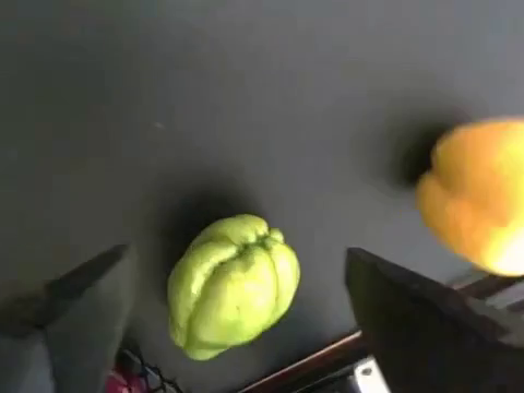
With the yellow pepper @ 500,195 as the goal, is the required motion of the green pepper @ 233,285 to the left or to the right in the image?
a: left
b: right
b
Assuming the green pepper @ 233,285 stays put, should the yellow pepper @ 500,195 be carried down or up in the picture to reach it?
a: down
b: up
a
